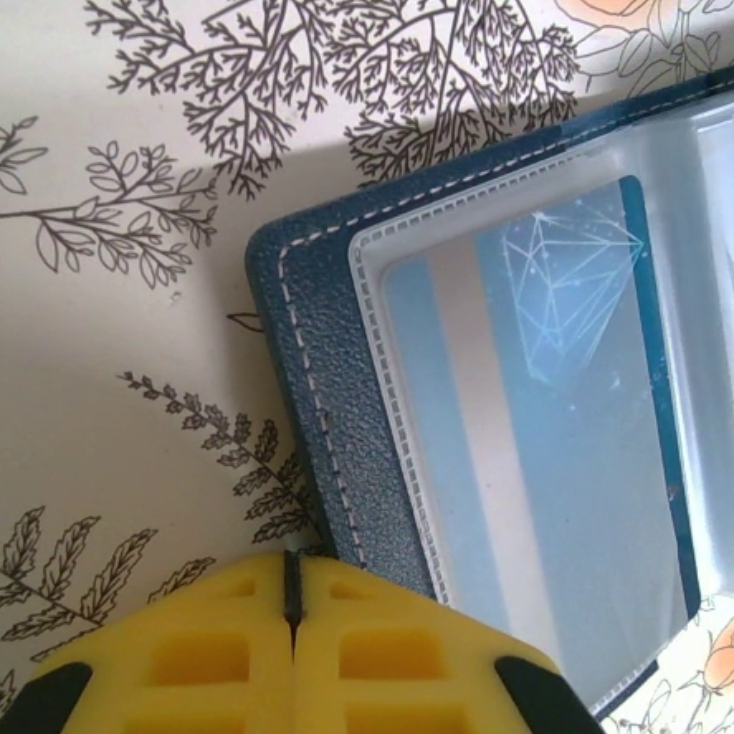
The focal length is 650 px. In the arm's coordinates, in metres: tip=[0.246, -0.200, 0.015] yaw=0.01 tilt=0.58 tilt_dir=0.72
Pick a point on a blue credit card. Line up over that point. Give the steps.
Blue credit card: at (556, 435)
Going straight down, the gripper lands at: (284, 582)
Offset right in the picture: about 0.041 m
Offset up in the picture: about 0.020 m
Picture right, in the arm's axes = (cos(yaw), sin(yaw)) = (cos(0.01), sin(0.01)) = (1.000, 0.010)
Picture up, in the arm's axes = (-sin(yaw), cos(yaw)) = (-0.010, 1.000)
Move = offset right * picture right + offset up * picture up = 0.041 * (1.000, 0.010) + 0.020 * (-0.010, 1.000) = (0.041, 0.020) m
Target = tip + move = (0.246, -0.200) + (0.041, 0.020) = (0.287, -0.180) m
Distance to move = sqrt(0.041^2 + 0.020^2) = 0.046 m
Lined up before the move (within 0.02 m)? 0.046 >= 0.02, so no
